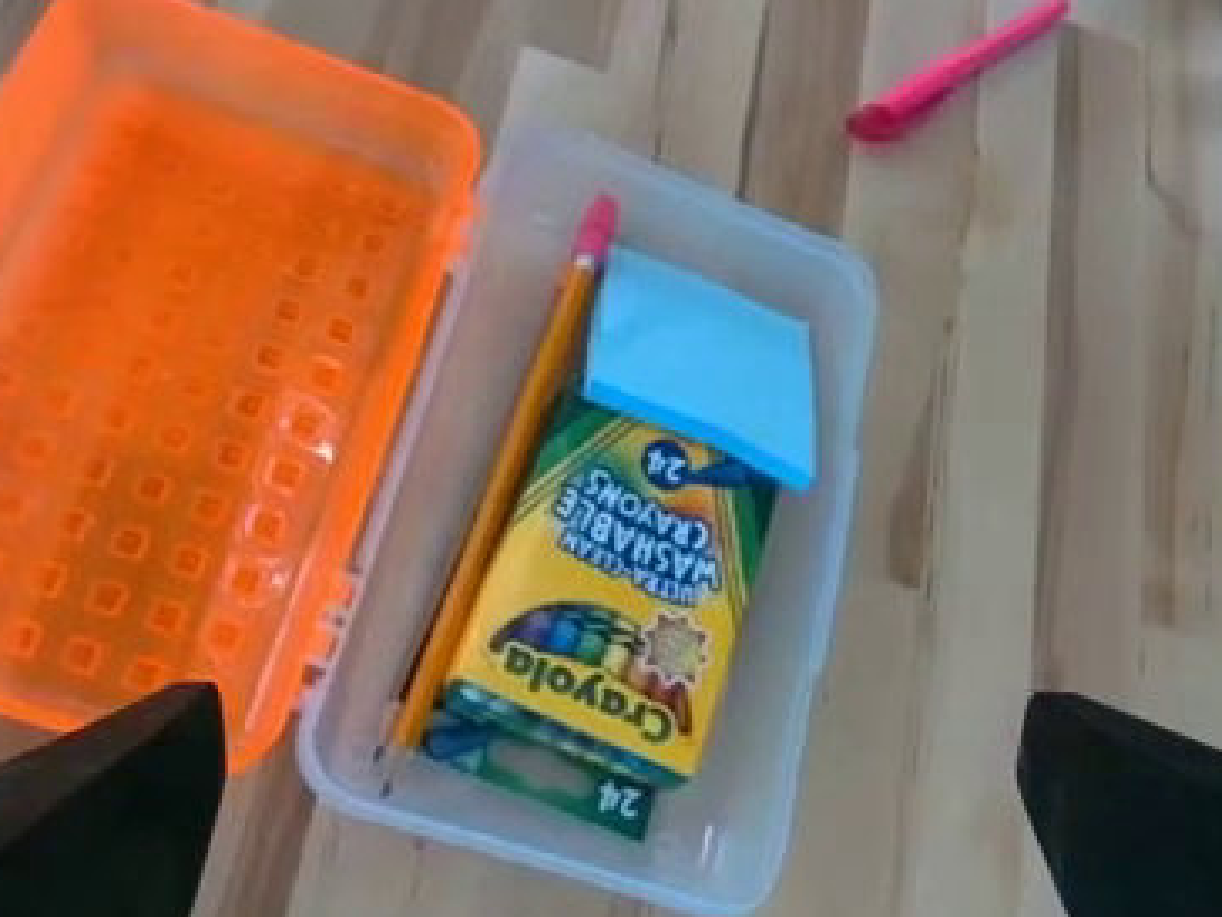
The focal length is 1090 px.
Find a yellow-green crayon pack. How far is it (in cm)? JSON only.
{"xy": [602, 626], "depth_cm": 30.2}
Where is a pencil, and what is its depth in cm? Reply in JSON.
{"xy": [595, 230], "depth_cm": 36.1}
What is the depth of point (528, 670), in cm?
29.3
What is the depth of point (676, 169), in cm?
39.9
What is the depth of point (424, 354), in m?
0.34
